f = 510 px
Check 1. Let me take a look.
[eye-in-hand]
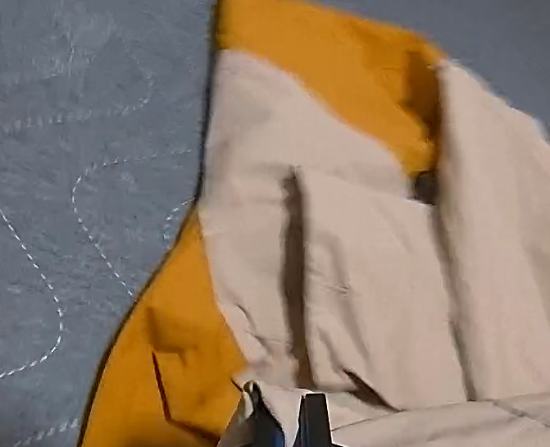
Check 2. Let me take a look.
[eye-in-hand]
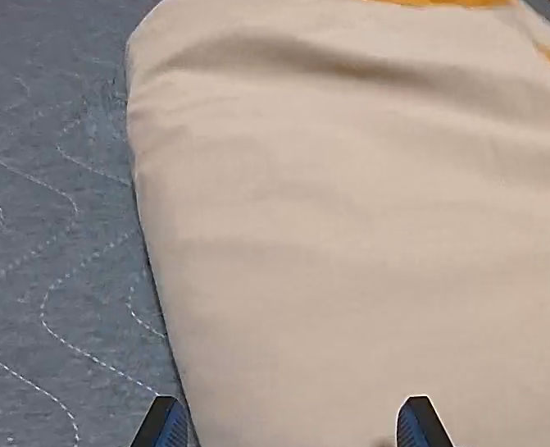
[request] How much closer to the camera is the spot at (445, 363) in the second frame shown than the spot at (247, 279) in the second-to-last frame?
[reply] 100 millimeters
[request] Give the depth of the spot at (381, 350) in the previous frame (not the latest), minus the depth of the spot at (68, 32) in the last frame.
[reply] -187 millimeters
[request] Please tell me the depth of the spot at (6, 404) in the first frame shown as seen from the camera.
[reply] approximately 182 millimeters
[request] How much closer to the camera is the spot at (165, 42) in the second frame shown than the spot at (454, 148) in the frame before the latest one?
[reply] 81 millimeters
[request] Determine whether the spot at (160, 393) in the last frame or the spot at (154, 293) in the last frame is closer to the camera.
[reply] the spot at (160, 393) in the last frame
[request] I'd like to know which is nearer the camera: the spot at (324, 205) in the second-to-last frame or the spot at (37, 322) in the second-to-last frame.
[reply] the spot at (37, 322) in the second-to-last frame
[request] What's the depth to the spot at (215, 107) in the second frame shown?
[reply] approximately 247 millimeters
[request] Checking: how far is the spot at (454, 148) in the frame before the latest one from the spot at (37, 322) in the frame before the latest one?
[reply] approximately 304 millimeters
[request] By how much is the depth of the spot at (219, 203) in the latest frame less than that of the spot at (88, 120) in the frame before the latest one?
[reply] 42 millimeters
